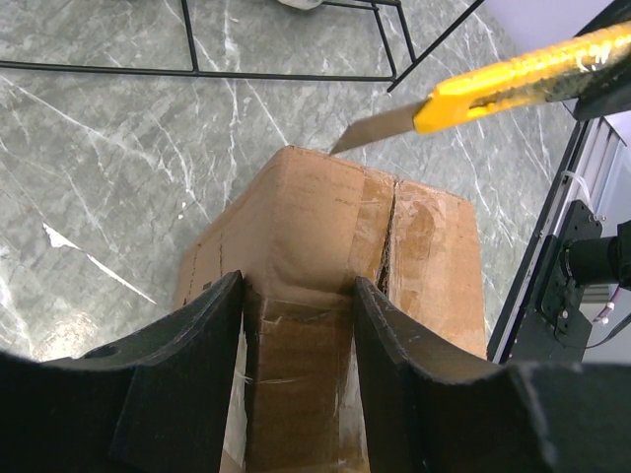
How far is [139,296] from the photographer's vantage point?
0.304 m

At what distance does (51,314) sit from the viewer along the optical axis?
0.909 feet

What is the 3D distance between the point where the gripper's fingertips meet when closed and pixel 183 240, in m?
0.205

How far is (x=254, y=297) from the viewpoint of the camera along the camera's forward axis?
12.8 cm

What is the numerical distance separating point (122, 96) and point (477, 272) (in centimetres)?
31.0

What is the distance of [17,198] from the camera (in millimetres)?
279

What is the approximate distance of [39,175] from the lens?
11.31 inches

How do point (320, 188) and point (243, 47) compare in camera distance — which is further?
point (243, 47)

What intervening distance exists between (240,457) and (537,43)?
70.3 cm

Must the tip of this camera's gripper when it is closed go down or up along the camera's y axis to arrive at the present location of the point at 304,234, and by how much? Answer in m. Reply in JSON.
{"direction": "up", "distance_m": 0.019}

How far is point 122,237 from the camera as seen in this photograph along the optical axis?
1.002 ft

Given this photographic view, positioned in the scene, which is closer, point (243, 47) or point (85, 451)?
point (85, 451)

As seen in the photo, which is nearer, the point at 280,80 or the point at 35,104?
the point at 35,104

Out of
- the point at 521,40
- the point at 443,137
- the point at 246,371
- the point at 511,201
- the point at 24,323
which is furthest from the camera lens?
the point at 521,40

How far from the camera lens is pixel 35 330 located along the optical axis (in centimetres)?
27.1

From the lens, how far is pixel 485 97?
0.119 m

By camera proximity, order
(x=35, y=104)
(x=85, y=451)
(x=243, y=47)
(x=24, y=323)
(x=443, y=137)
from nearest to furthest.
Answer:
1. (x=85, y=451)
2. (x=24, y=323)
3. (x=35, y=104)
4. (x=243, y=47)
5. (x=443, y=137)

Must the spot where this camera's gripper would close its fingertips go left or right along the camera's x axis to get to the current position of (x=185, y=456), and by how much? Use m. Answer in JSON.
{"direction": "left", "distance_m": 0.022}

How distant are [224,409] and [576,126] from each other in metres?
0.719

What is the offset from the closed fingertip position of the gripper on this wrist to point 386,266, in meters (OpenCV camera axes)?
(0.034, -0.007, 0.001)

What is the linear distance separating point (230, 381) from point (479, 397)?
0.096m

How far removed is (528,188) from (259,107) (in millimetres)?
396

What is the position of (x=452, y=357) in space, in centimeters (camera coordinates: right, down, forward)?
(2.7, 2.3, 7.5)

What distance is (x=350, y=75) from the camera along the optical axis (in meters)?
0.432

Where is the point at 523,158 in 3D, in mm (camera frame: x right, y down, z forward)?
(297, -115, 545)

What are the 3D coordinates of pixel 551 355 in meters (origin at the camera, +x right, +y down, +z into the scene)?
(0.310, 0.152, 0.498)

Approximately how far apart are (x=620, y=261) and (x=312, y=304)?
1.636 ft
